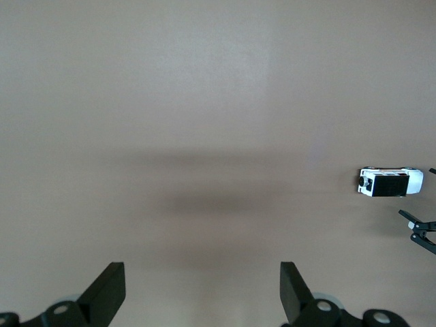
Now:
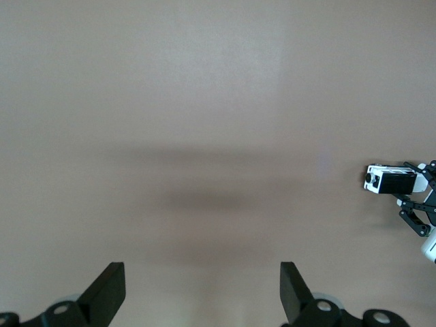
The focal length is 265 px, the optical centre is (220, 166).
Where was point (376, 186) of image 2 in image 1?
[369, 189]
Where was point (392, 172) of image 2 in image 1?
[385, 174]
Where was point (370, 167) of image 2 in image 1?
[362, 170]
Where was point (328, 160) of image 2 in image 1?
[320, 163]
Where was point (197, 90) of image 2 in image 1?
[186, 96]
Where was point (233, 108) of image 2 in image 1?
[223, 113]
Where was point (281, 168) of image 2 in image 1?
[272, 172]
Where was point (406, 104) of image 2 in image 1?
[398, 105]
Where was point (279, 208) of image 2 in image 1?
[272, 212]
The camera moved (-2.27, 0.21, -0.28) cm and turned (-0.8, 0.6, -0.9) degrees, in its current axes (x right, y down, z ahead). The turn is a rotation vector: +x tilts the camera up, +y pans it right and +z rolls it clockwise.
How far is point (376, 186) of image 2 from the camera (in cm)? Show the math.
In image 1: (369, 189)
Lens distortion: small
Without the rotation = (369, 189) rotated by (0.8, -0.6, 0.9) degrees = (365, 187)
Shift in x = 365 - 376 = -11 px
Pixels from centre = 365 - 220 = 145 px
Depth = (focal length * move right - pixels from centre * move ahead) / shift = (265 * (-2.27) - 145 * (-0.28)) / (-11) = (-601.55 - (-40.6)) / (-11) = -560.95 / (-11) = 51.0 cm
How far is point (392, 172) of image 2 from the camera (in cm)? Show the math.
In image 1: (385, 174)
Lens distortion: small
Without the rotation = (385, 174) rotated by (0.8, -0.6, 0.9) degrees = (381, 173)
Shift in x = 381 - 392 = -11 px
Pixels from centre = 381 - 220 = 161 px
Depth = (focal length * move right - pixels from centre * move ahead) / shift = (265 * (-2.27) - 161 * (-0.28)) / (-11) = (-601.55 - (-45.08)) / (-11) = -556.47 / (-11) = 50.6 cm
